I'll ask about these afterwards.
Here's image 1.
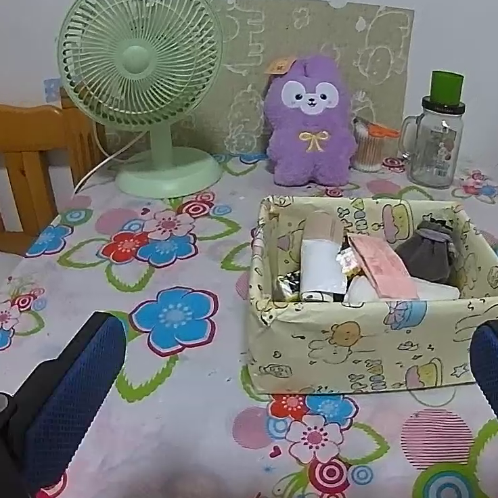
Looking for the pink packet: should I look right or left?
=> right
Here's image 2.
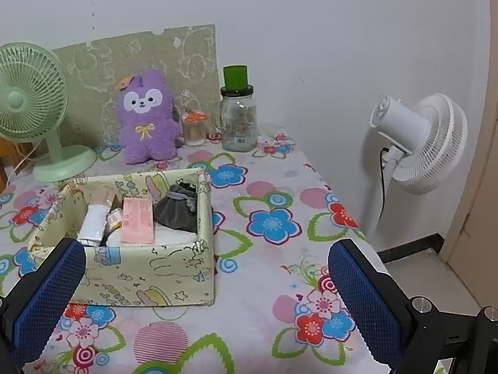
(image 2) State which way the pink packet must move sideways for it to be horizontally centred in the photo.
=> right
